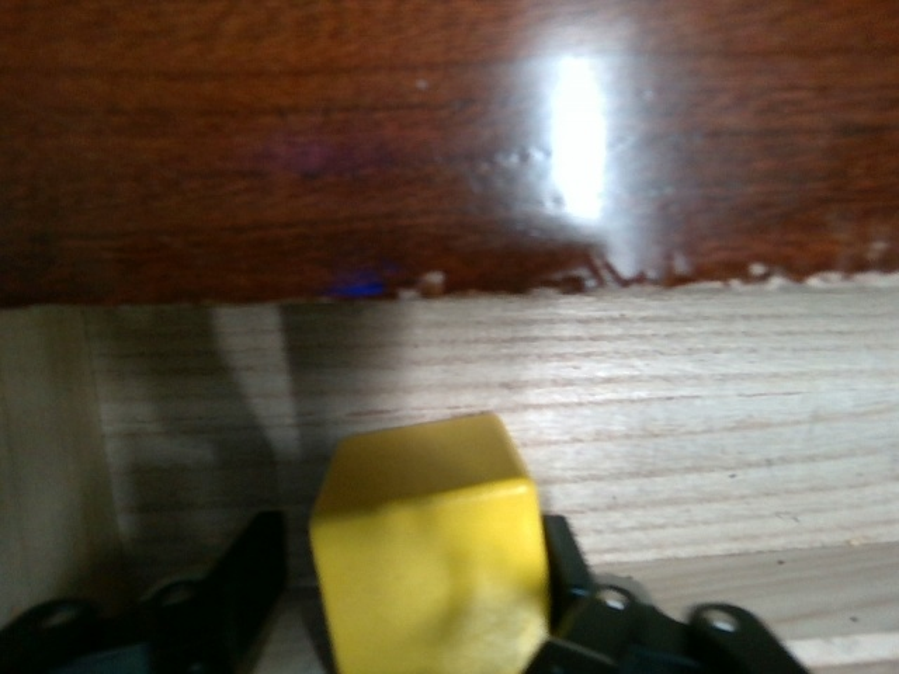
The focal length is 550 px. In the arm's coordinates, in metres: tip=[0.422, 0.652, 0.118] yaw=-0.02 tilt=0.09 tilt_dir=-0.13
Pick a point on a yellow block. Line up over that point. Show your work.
Yellow block: at (430, 555)
Where the gripper would land: (417, 536)
Gap right in the image ≈ 0.003 m
Gap up in the image ≈ 0.019 m, after correcting for the viewing angle (in raw pixels, the point is below the landing spot)
Image right, in the arm's axes = (cos(yaw), sin(yaw)) = (cos(-0.02), sin(-0.02)) = (1.000, -0.020)
Image up, in the arm's axes = (-sin(yaw), cos(yaw)) = (0.020, 1.000)
Move = gap right × image right + gap up × image up = 0.003 × (1.000, -0.020) + 0.019 × (0.020, 1.000) = (0.003, 0.019) m
Goal = tip + move = (0.422, 0.652) + (0.003, 0.019) = (0.425, 0.671) m
Length of the move = √(0.003² + 0.019²) = 0.019 m
Lined up before moving (within 0.02 m)? 0.019 < 0.02, so yes
